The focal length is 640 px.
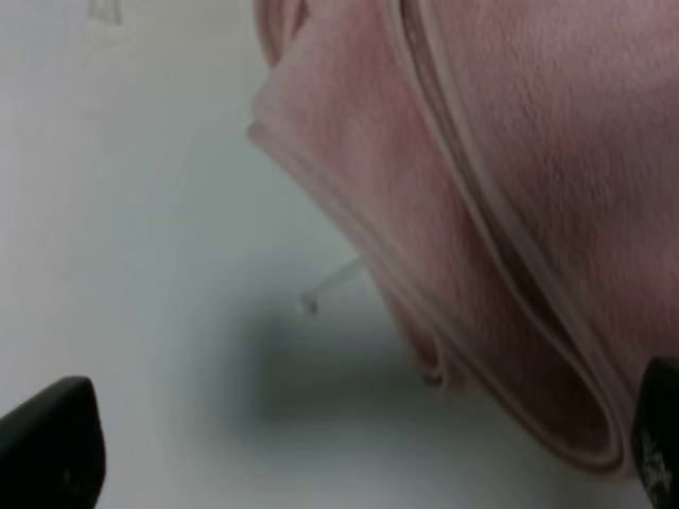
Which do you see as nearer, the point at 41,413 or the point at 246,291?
the point at 41,413

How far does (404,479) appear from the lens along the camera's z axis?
192 mm

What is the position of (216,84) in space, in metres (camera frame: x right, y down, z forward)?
(-0.034, -0.047, 0.182)

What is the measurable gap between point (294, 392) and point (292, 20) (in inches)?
4.18

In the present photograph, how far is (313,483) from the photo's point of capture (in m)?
0.200

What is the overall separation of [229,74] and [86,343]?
8.4cm

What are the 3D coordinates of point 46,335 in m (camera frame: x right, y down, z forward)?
(-0.079, 0.023, 0.176)

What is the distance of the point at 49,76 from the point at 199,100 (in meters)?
0.039

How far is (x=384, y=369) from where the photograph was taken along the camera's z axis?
191 millimetres

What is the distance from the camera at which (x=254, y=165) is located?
18.7cm

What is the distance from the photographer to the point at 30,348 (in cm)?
17.5

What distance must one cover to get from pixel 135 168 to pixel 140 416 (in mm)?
70

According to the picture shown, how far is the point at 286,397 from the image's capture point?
19.3 cm

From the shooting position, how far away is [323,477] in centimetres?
20.0

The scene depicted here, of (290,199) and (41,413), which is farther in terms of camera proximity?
(290,199)

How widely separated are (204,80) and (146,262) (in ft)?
0.175

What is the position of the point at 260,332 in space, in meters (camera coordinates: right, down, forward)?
(-0.023, 0.024, 0.191)

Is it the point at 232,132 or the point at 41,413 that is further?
the point at 232,132

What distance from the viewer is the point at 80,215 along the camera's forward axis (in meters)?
0.176

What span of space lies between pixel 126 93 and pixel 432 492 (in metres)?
0.143

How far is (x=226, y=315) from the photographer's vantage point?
7.41 inches
